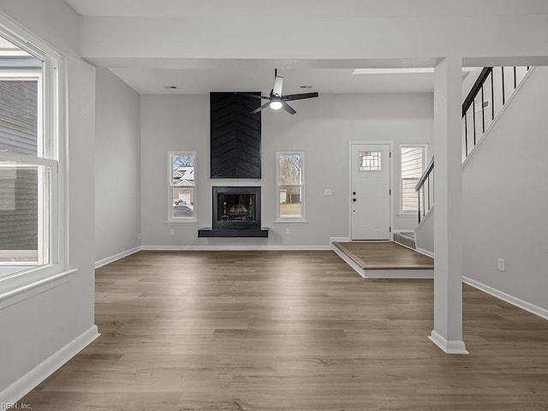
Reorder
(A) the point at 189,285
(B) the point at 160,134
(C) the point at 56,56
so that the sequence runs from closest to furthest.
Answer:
1. (C) the point at 56,56
2. (A) the point at 189,285
3. (B) the point at 160,134

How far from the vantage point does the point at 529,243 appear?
11.2 feet

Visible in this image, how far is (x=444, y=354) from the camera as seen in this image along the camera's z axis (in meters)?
2.54

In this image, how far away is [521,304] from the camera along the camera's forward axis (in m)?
3.54

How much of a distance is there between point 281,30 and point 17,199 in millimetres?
2168

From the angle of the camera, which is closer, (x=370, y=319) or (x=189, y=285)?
(x=370, y=319)

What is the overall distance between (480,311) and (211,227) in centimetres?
517

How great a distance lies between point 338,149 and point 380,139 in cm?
92

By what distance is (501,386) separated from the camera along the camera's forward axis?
2117 millimetres

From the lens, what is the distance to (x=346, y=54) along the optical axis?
106 inches

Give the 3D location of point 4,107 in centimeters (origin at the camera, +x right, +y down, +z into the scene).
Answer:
(-157, -57, 202)

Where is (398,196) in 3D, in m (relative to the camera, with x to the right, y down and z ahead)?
(2.67, -0.19, 7.41)

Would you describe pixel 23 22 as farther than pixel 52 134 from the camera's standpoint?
No

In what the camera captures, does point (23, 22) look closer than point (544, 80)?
Yes

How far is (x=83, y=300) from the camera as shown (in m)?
2.69

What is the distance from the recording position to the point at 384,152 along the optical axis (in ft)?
24.2

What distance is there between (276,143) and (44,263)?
548 centimetres

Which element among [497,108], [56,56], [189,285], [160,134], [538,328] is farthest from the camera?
[160,134]

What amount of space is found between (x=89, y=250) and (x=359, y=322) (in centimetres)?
242

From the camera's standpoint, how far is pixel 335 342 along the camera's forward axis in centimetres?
275

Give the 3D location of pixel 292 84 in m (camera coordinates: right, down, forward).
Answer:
(0.35, -2.28, 6.49)

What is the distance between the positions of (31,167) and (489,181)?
175 inches

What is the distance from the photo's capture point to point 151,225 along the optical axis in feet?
24.0
